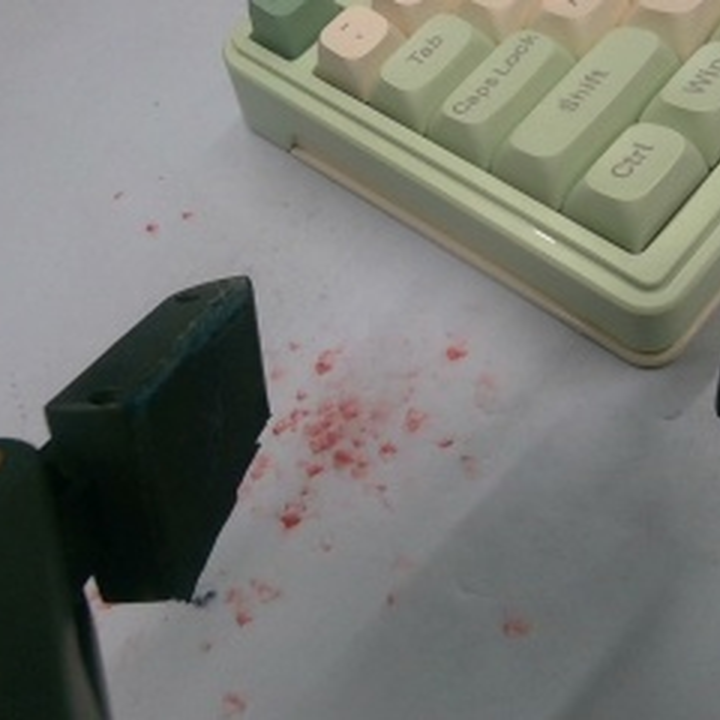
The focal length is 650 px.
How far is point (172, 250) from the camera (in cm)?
18.7
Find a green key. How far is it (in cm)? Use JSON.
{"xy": [589, 109], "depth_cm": 12.6}
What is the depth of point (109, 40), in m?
0.250
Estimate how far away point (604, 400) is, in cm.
13.1
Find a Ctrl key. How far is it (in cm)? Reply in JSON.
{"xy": [646, 172], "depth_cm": 11.7}
